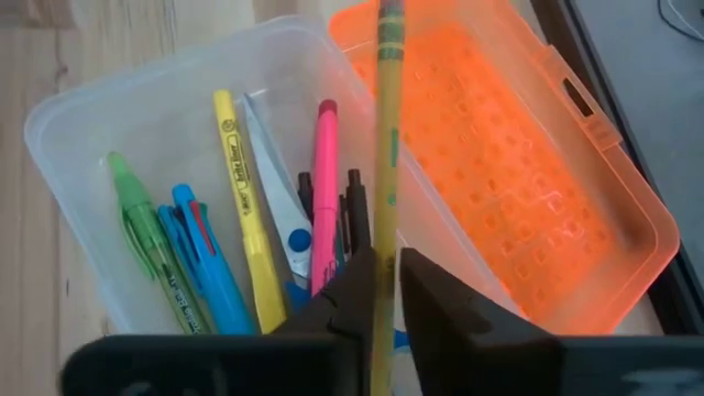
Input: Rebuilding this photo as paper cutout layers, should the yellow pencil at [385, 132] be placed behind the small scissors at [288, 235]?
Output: No.
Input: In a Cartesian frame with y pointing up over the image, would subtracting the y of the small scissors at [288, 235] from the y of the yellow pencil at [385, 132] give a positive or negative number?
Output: Positive.
